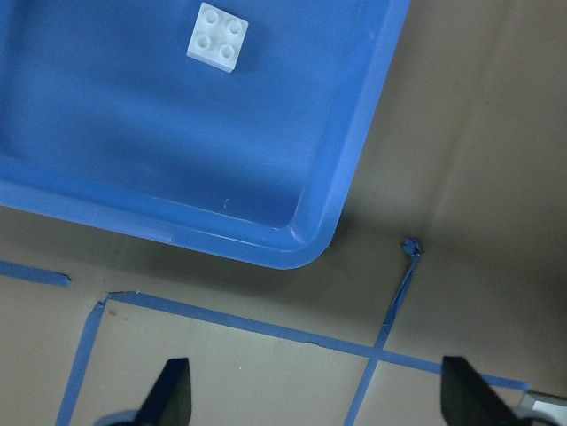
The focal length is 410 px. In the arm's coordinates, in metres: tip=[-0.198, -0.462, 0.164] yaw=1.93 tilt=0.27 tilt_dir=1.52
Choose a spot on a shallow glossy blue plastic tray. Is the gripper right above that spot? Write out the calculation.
Shallow glossy blue plastic tray: pixel (128, 137)
Going straight down, the gripper lands at: (256, 256)
Gap right in the image ≈ -0.082 m
Gap up in the image ≈ 0.084 m
Image right, in the arm's axes = (cos(yaw), sin(yaw)) = (cos(1.93), sin(1.93)) = (-0.352, 0.936)
Image up, in the arm's axes = (-sin(yaw), cos(yaw)) = (-0.936, -0.352)
Move = gap right × image right + gap up × image up = -0.082 × (-0.352, 0.936) + 0.084 × (-0.936, -0.352) = (-0.050, -0.106) m
New position = tip + move = (-0.198, -0.462) + (-0.050, -0.106) = (-0.248, -0.568) m
Length of the move = √((-0.050)² + (-0.106)²) = 0.117 m
Lined up (within 0.02 m)? 0.117 ≥ 0.02, so no
